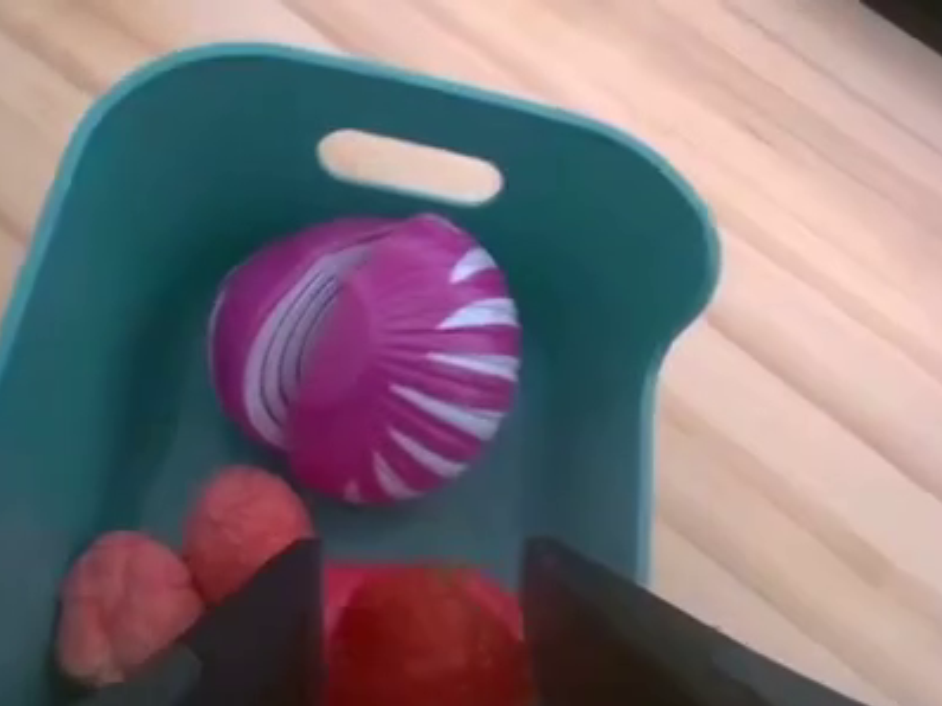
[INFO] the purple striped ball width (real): 55 millimetres
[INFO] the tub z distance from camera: 133 millimetres
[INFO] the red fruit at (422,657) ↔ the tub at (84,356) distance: 79 millimetres
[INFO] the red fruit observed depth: 95 millimetres
